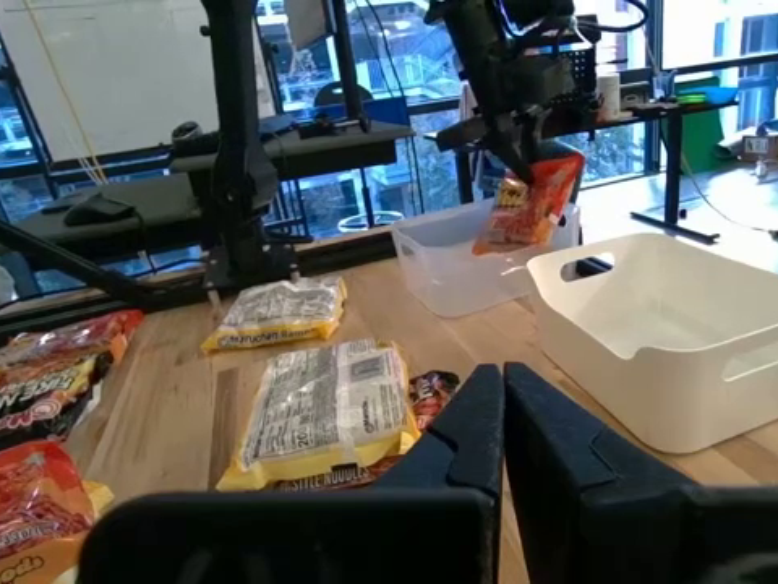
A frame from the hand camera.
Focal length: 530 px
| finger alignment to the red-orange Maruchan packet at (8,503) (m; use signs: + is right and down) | [-0.24, +0.14] |
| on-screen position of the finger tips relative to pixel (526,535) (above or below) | above |
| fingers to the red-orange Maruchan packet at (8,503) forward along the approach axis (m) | 0.12 |
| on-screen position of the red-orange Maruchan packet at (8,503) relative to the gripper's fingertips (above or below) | below |
